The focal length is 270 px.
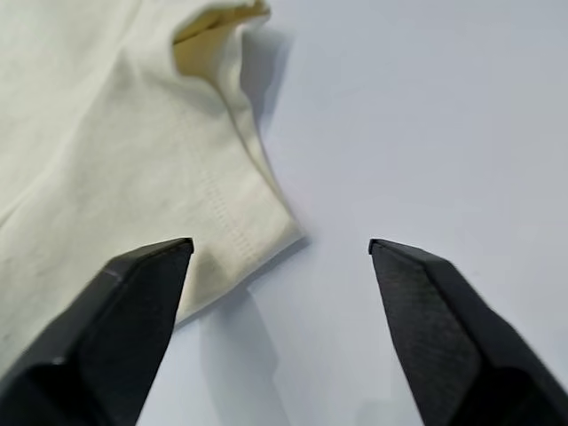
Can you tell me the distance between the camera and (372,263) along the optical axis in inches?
4.05

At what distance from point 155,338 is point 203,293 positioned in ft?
0.099

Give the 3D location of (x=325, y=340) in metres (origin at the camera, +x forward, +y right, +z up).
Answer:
(0.101, 0.015, -0.042)

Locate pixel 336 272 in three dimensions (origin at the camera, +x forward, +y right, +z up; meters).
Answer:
(0.104, 0.020, -0.017)

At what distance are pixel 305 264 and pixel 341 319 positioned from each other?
2.4 centimetres

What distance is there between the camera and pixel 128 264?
67 mm

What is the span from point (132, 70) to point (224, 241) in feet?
0.262

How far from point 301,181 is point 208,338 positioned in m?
0.072

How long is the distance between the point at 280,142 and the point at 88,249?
3.48 inches

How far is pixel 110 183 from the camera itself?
110 mm

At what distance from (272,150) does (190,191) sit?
3.7 centimetres

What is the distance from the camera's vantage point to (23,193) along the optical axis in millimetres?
109

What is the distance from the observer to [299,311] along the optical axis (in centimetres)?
10.3

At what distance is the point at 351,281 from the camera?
0.103 m

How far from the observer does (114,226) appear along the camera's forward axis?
10.9 cm

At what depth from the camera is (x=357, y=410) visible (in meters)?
0.096

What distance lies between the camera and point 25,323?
0.332ft

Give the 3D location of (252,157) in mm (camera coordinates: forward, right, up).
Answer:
(111, -13, 29)
